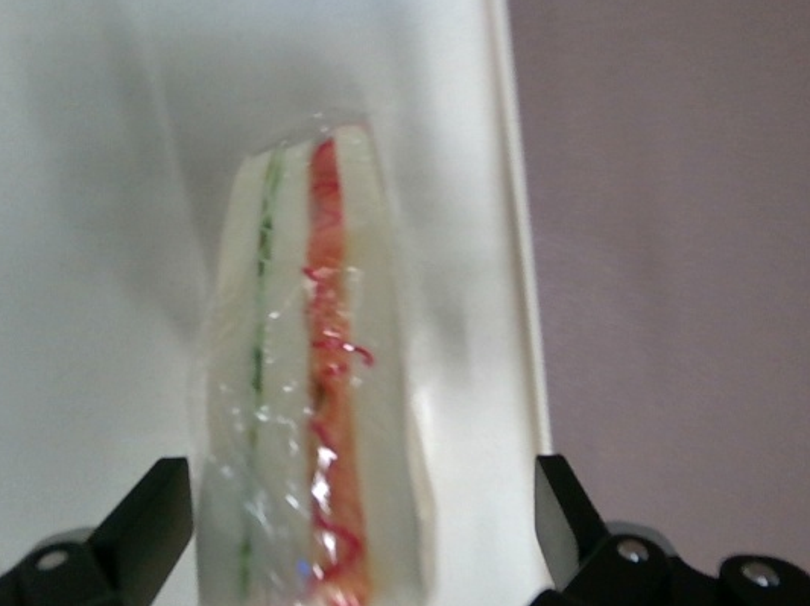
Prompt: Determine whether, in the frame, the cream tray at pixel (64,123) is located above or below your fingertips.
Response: Above

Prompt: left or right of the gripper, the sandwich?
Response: Left

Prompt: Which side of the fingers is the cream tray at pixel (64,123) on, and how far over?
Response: Left by 0.108 m

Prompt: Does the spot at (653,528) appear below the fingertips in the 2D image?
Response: Yes

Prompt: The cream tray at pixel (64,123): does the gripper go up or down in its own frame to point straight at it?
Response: Up

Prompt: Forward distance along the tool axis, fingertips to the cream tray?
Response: Roughly 0.058 m

